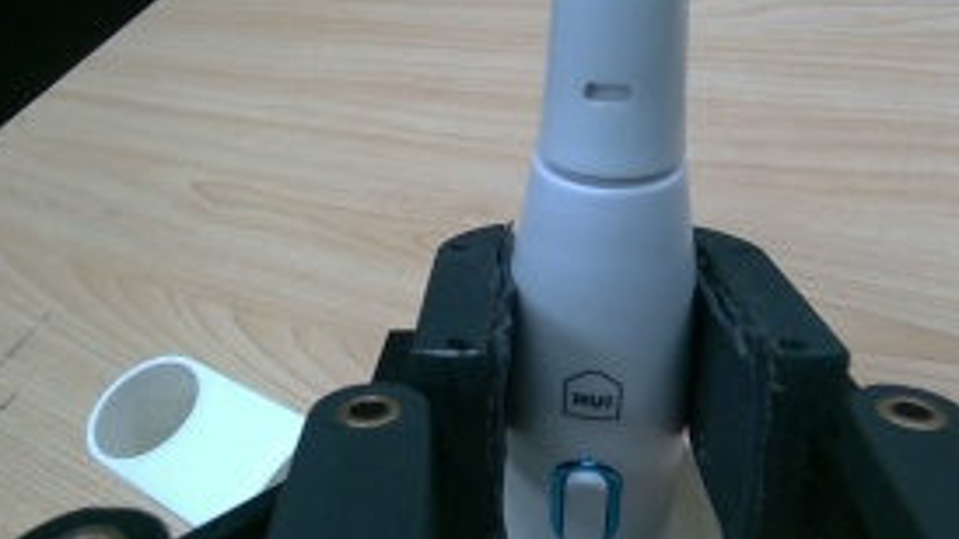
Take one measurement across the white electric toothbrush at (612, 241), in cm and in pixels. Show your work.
Physical span ≈ 2.0 cm
Edges: (516, 238), (691, 244)
Apparent span = √((691 − 516)² + (244 − 238)²) = 175 px
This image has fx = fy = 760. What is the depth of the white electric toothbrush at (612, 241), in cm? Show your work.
Depth = focal length × physical span ÷ apparent span = 760 × 2.0 ÷ 175 = 8.7 cm
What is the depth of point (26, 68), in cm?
112.1
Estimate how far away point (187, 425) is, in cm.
25.4
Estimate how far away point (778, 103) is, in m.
0.303
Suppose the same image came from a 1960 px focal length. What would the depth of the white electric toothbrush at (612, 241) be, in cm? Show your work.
Depth = focal length × physical span ÷ apparent span = 1960 × 2.0 ÷ 175 = 22.4 cm
